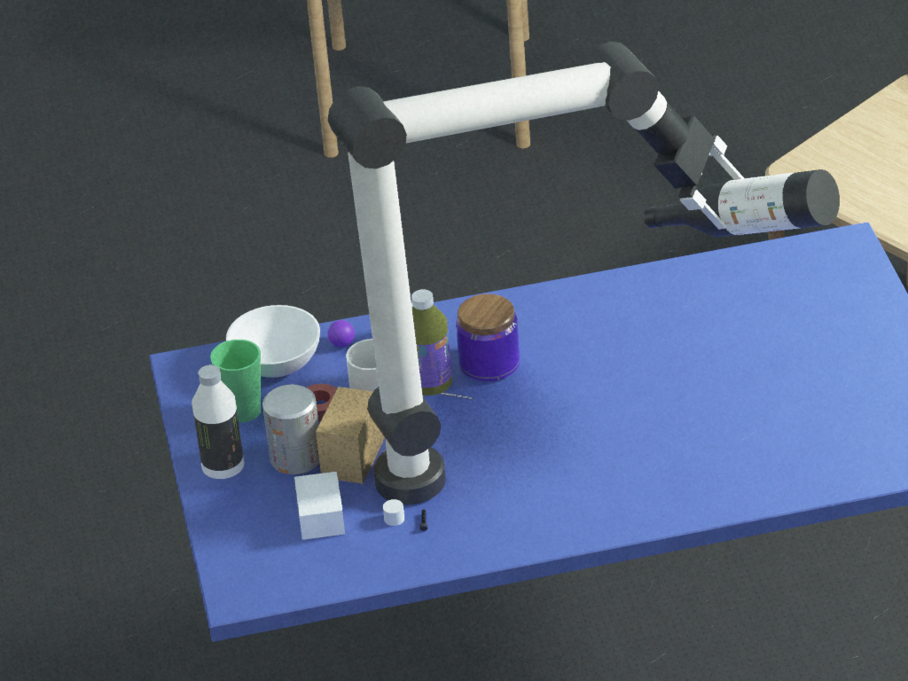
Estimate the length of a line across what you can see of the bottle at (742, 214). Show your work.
Actual size ≈ 7.5 cm
Edges: (738, 179), (745, 233)
Size in pixels = √((745 - 738)² + (233 - 179)²) = 54 px
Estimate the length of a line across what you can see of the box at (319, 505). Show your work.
Actual size ≈ 5.9 cm
Edges: (298, 508), (341, 502)
Size in pixels = √((341 - 298)² + (508 - 502)²) = 43 px
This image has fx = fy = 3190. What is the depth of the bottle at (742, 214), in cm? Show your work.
Depth = focal length × actual size / size in pixels = 3190 × 7.5 / 54 = 443.1 cm
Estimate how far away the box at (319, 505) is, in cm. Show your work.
Depth = focal length × actual size / size in pixels = 3190 × 5.9 / 43 = 437.7 cm
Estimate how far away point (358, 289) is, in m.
5.95
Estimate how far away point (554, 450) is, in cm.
447.2
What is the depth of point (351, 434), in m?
4.39
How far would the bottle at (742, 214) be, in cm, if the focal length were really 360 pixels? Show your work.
Depth = focal length × actual size / size in pixels = 360 × 7.5 / 54 = 50.0 cm
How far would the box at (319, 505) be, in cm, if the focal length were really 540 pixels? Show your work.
Depth = focal length × actual size / size in pixels = 540 × 5.9 / 43 = 74.1 cm
